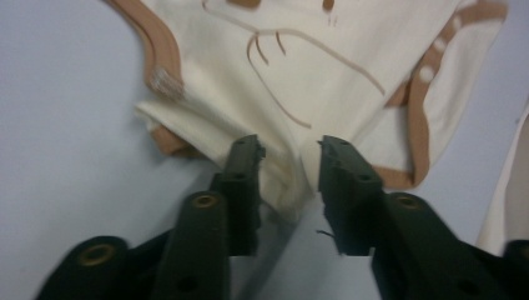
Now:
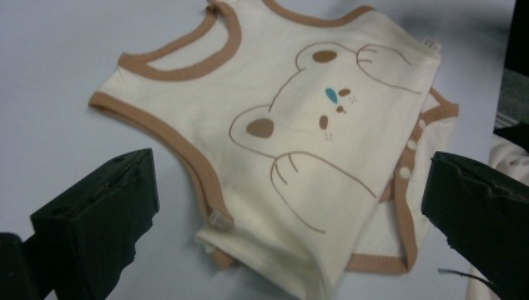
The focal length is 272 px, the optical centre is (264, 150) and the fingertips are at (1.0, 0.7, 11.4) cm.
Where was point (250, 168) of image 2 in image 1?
[221, 38]
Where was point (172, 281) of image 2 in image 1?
[101, 163]
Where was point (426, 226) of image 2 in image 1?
[444, 140]
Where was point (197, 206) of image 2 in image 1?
[146, 78]
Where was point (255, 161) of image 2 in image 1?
[229, 31]
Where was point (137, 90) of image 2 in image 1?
out of view
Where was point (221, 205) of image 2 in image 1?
[174, 71]
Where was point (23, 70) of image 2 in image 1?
out of view
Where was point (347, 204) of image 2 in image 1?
[345, 98]
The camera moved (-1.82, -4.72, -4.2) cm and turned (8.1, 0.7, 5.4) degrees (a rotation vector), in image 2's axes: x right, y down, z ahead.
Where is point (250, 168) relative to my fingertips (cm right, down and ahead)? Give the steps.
In image 1: (221, 38)
Lens distortion: small
Without the rotation = (221, 38) rotated by (-8.1, -0.7, -5.4) degrees = (211, 85)
Disparity in y = 85 - 168 = -83 px
Pixels from centre = 85 - 150 = -65 px
Depth = (focal length * move down - pixels from centre * move ahead) / disparity = (272 * (-4.72) - (-65) * (-4.2)) / (-83) = (-1283.84 - 273) / (-83) = -1556.84 / (-83) = 18.8 cm
Right of the camera = (x - centre x) * depth / focal length = (250 - 264) * 18.8 / 272 = -1.0 cm
Down from the camera = (y - centre y) * depth / focal length = (168 - 150) * 18.8 / 272 = 1.2 cm
Offset = (right, down, depth) - fingertips = (-1.0, 1.2, 18.8) - (1.0, 0.7, 11.4) = (-2.0, 0.5, 7.4) cm
If I closed now, would that point be between the fingertips? no
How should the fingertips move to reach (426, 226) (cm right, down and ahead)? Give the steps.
In image 1: (444, 140)
Lens distortion: small
Without the rotation = (444, 140) rotated by (-8.1, -0.7, -5.4) degrees = (439, 162)
Disparity in y = 162 - 226 = -64 px
Pixels from centre = 162 - 150 = 12 px
Depth = (focal length * move down - pixels from centre * move ahead) / disparity = (272 * (-4.72) - 12 * (-4.2)) / (-64) = (-1283.84 - (-50.4)) / (-64) = -1233.44 / (-64) = 19.3 cm
Right of the camera ≈ 11.6 cm
Down from the camera ≈ 5.5 cm
Offset = (right, down, depth) - fingertips = (11.6, 5.5, 19.3) - (1.0, 0.7, 11.4) = (10.6, 4.8, 7.9) cm
If I closed now, would that point be between the fingertips? no
